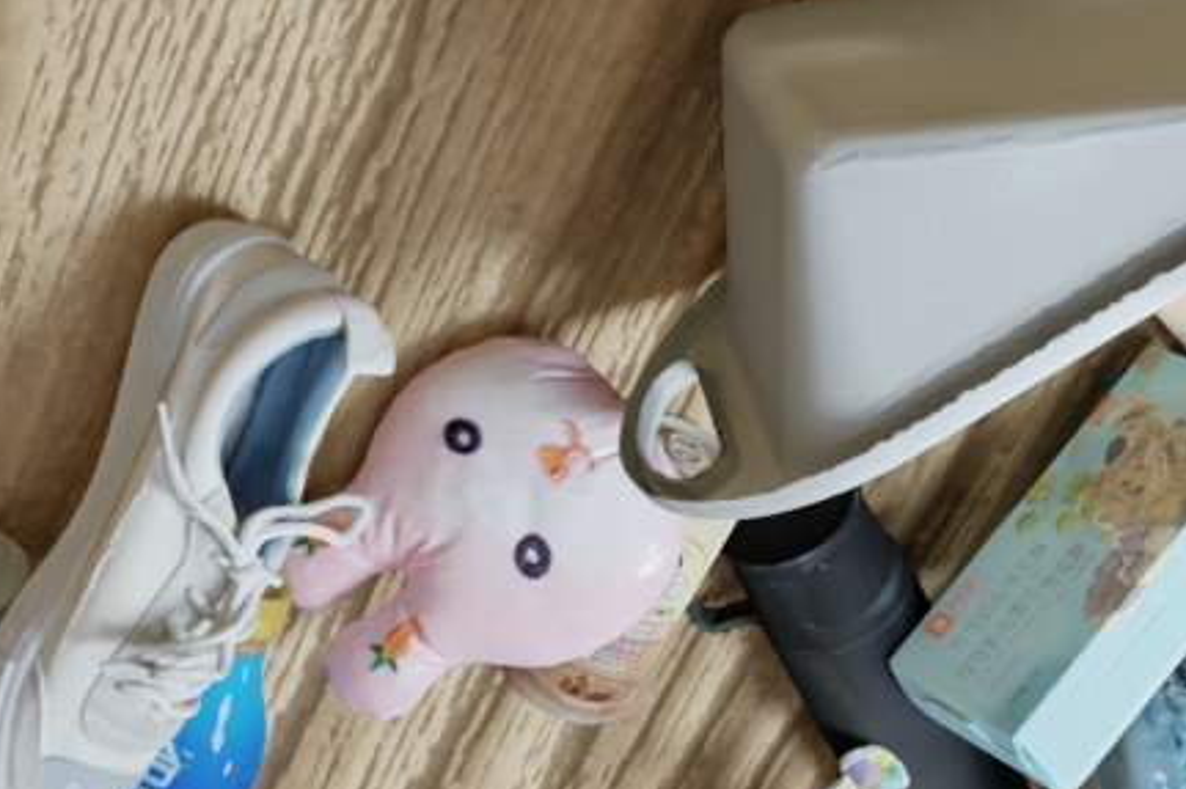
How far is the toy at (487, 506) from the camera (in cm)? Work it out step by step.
Edge pixels: (287, 591), (623, 409)
Real size ≈ 14.1 cm
Size in pixels = √((623 − 287)² + (591 − 409)²) = 382 px
Focal length ≈ 2520 px
Depth = focal length × real size / size in pixels = 2520 × 14.1 / 382 = 93.0 cm
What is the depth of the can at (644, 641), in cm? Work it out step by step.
Edge pixels: (714, 435), (544, 714)
Real size ≈ 12.7 cm
Size in pixels = √((714 − 544)² + (714 − 435)²) = 327 px
Depth = focal length × real size / size in pixels = 2520 × 12.7 / 327 = 97.9 cm
